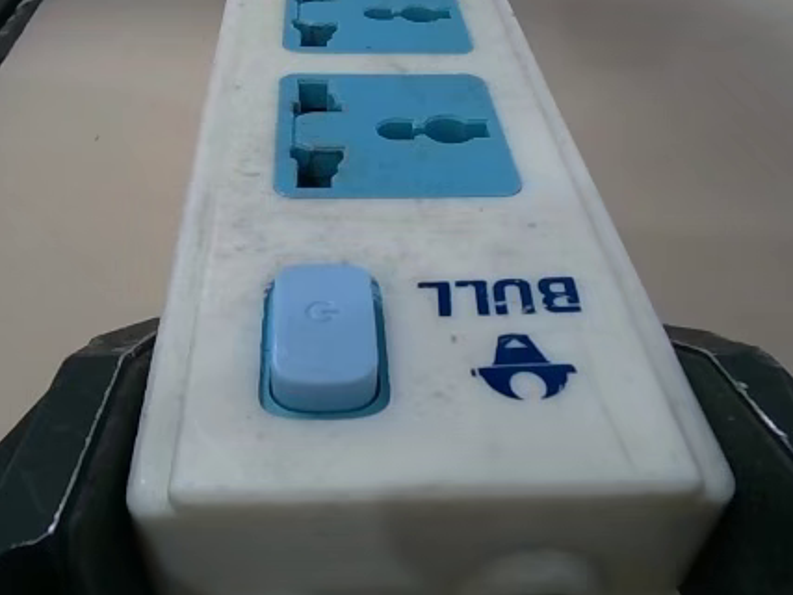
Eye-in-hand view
Query: How wide do my fingers need to spread to hold the switch?
Result: about 1.0 cm
Query: How far is the switch @ 322,326 to the power strip @ 420,411?
Result: about 1.2 cm
